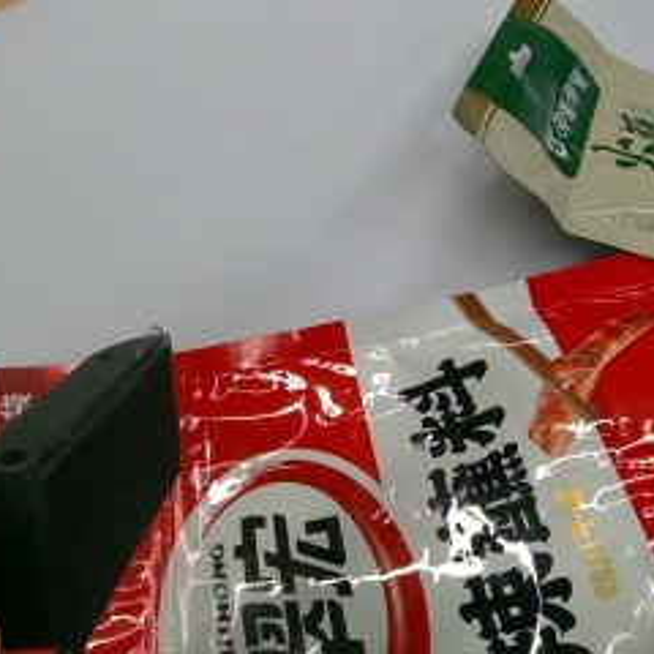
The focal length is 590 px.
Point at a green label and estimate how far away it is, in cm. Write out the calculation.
Pixel: (532, 74)
Endpoints: (494, 43), (588, 131)
Apparent size = √((588 − 494)² + (131 − 43)²) = 129 px
Physical size ≈ 4.8 cm
Depth = focal length × physical size / apparent size = 590 × 4.8 / 129 = 22.0 cm
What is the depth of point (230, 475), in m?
0.161
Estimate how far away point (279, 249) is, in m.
0.216
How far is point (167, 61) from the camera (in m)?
0.289
